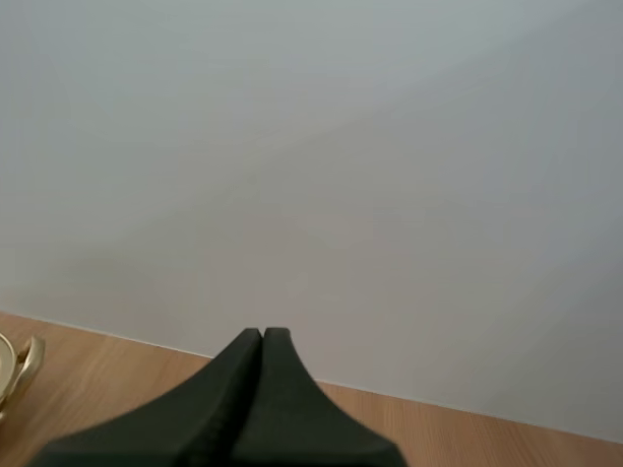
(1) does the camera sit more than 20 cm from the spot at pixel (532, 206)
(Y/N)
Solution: Y
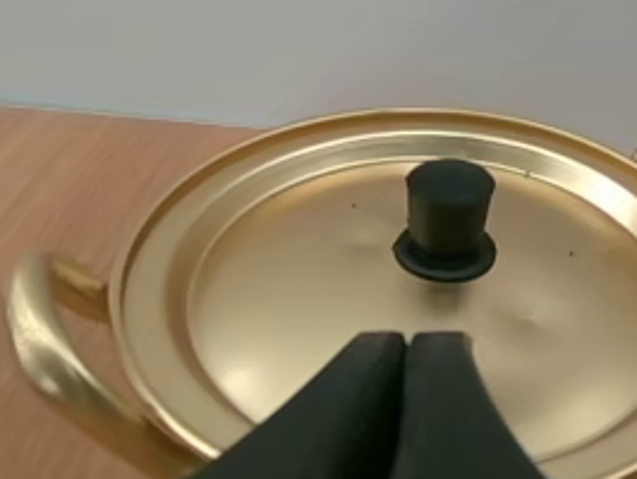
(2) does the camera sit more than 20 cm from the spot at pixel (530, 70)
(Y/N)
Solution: Y
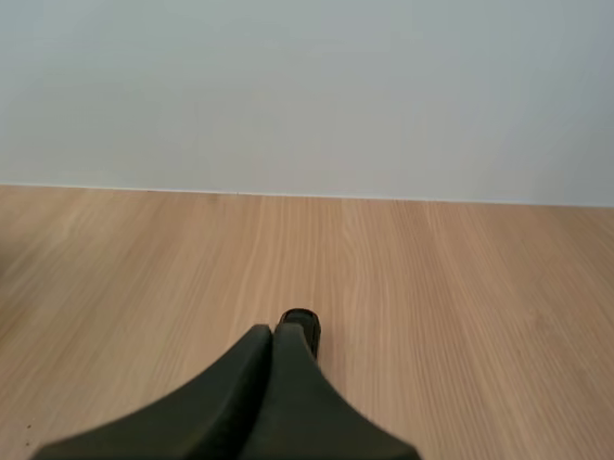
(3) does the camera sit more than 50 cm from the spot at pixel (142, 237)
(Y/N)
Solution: N
